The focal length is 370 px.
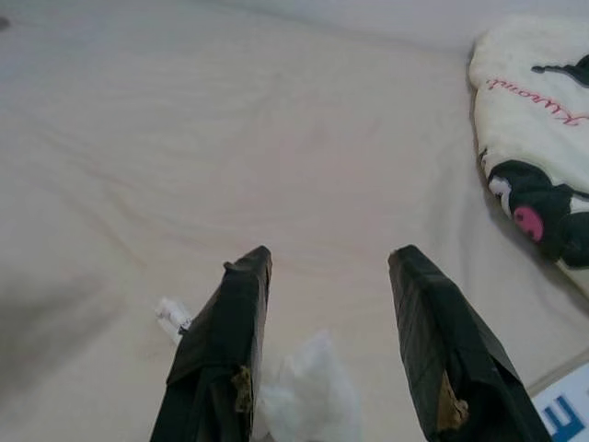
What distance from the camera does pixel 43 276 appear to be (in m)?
0.359

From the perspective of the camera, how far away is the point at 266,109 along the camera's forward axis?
0.566m

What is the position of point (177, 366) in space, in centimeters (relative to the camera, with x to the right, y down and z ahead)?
(-2.1, 2.7, 6.7)

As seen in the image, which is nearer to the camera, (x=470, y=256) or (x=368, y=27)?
(x=470, y=256)

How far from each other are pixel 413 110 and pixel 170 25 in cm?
55.9

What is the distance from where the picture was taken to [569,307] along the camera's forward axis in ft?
1.199

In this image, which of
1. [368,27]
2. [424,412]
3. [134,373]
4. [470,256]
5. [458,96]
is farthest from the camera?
[368,27]

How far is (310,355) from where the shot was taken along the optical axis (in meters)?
0.309

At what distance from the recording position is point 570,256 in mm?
353

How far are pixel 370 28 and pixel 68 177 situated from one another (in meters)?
0.689

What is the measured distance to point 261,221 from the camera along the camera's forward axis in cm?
41.6

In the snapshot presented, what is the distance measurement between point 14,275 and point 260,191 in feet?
0.864

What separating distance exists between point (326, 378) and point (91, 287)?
0.235 metres

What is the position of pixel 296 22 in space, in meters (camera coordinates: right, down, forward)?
(0.001, -0.443, 0.843)

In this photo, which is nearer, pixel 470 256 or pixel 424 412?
pixel 424 412

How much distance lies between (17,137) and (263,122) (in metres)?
0.329

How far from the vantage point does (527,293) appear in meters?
0.373

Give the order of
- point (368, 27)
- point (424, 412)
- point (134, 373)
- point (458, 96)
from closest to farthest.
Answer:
point (424, 412)
point (134, 373)
point (458, 96)
point (368, 27)

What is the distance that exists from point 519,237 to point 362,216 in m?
0.179

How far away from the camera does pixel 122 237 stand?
394 millimetres

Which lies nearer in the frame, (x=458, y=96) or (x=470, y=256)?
(x=470, y=256)

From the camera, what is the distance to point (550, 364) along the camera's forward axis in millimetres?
327

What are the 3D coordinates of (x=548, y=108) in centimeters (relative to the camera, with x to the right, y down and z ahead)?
(36.2, -15.7, 53.2)
